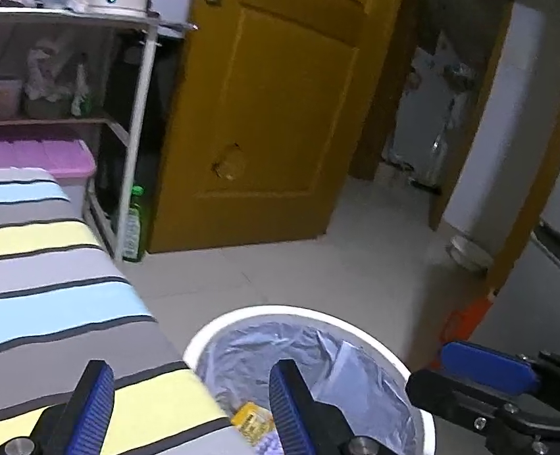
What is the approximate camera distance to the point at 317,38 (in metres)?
1.236

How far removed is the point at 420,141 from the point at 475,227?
4.214ft

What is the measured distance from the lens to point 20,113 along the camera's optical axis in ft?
3.220

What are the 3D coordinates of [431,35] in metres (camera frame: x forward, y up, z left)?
(2.893, 1.556, -1.302)

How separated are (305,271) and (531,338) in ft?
3.275

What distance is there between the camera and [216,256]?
4.564 ft

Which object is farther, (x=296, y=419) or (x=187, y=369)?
(x=187, y=369)

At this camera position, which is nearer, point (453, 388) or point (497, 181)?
point (453, 388)

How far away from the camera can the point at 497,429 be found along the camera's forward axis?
0.403 ft

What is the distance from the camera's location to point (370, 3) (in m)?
1.291

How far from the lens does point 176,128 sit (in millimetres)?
1092

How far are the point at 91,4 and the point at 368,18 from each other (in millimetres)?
970

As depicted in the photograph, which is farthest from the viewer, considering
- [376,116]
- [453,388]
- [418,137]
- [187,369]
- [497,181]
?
[418,137]

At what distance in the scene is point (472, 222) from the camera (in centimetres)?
239.8

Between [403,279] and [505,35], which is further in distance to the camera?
[505,35]

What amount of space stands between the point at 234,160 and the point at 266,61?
0.336 meters

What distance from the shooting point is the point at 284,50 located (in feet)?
3.874

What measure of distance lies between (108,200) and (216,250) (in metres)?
0.416

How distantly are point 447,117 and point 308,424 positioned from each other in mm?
3972

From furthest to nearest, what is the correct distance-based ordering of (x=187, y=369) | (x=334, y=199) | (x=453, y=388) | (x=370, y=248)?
(x=370, y=248) > (x=334, y=199) > (x=187, y=369) > (x=453, y=388)

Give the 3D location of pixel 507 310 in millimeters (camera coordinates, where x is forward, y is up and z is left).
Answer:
(615, -130, -403)

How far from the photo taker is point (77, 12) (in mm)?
701

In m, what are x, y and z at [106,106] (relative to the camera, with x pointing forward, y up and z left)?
(1.151, 0.393, 0.528)
